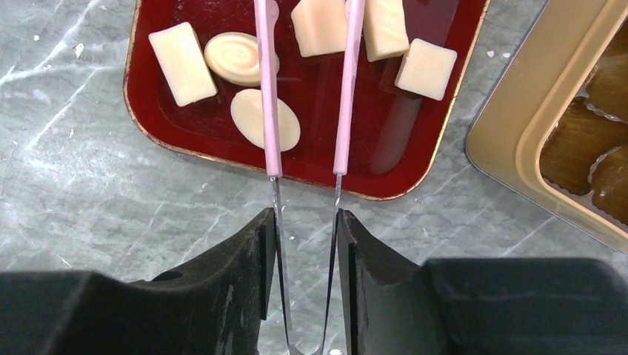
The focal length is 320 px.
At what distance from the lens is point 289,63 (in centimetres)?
18.0

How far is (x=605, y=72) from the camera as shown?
0.188 metres

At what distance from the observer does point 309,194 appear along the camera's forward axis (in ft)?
0.663

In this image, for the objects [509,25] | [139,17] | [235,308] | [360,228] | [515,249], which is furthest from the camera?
[515,249]

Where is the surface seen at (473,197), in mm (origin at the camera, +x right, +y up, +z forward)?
(104, -15, 217)

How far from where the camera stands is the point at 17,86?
168mm

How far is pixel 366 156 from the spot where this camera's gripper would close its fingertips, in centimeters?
6.7

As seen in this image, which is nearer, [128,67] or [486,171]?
[128,67]

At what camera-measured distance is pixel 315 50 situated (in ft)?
0.541

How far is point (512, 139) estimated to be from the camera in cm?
16.7

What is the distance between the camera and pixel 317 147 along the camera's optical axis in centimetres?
19.3

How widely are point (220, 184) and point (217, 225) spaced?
0.088 ft

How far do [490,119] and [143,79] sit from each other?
0.636 feet

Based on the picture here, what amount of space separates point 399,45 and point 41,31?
186mm

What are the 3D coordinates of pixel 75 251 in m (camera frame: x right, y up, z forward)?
(-0.147, -0.045, 0.192)

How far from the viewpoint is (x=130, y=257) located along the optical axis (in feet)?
0.648

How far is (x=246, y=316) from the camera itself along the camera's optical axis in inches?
3.30

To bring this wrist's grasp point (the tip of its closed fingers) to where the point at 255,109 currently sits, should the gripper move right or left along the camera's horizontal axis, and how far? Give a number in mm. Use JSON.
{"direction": "left", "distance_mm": 28}

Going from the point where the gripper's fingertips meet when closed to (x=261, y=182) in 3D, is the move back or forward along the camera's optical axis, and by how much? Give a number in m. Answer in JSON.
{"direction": "forward", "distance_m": 0.047}

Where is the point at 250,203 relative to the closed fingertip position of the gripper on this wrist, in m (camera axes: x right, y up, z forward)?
(-0.037, 0.002, 0.050)

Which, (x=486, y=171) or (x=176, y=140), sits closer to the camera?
(x=176, y=140)

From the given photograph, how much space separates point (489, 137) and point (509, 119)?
1.5 cm

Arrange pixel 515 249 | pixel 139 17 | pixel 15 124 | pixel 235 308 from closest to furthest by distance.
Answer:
pixel 235 308 < pixel 139 17 < pixel 15 124 < pixel 515 249

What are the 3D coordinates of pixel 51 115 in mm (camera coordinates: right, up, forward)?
(-146, 33, 173)

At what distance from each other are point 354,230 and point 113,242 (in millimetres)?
162

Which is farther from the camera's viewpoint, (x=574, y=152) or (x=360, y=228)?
(x=574, y=152)

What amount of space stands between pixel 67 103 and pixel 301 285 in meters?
0.174
